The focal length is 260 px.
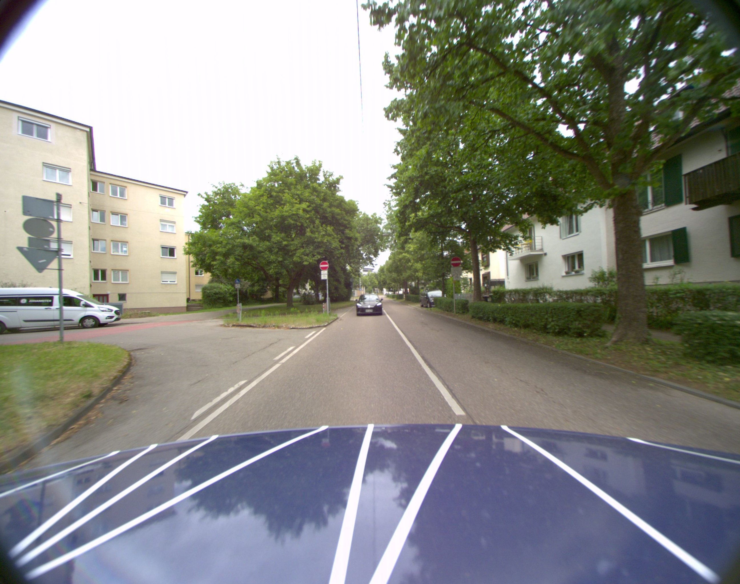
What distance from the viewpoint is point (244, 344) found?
30.1 feet

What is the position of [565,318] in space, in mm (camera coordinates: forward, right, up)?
(6645, 4973, -610)

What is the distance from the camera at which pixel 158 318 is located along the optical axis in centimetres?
1985

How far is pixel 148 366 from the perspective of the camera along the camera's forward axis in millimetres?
6605

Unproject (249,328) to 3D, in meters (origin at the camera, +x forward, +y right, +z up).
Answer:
(13.10, -6.17, -1.67)

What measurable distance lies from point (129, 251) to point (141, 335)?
21.8 m

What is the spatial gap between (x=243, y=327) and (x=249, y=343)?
14.4ft

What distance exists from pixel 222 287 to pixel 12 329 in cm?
2224

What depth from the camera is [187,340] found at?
1054cm

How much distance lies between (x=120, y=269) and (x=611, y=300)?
3840cm

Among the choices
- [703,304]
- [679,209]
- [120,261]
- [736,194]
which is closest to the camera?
[703,304]

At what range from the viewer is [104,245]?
2748cm

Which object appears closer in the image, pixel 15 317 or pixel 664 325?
pixel 664 325

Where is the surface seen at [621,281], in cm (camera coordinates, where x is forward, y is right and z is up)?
(537, 516, 27)

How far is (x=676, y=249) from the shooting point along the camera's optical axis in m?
10.2

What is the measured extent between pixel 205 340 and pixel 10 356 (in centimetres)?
458

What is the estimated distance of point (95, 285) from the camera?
987 inches

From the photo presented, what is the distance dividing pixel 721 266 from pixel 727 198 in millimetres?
2395

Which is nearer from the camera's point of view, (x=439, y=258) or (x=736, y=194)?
(x=736, y=194)

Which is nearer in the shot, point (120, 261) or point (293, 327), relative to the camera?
point (293, 327)

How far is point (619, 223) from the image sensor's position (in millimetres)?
5364

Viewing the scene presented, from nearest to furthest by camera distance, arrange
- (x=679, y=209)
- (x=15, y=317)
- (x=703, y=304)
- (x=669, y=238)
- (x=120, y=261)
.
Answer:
(x=703, y=304) → (x=679, y=209) → (x=669, y=238) → (x=15, y=317) → (x=120, y=261)

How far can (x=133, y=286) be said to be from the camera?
88.6 ft
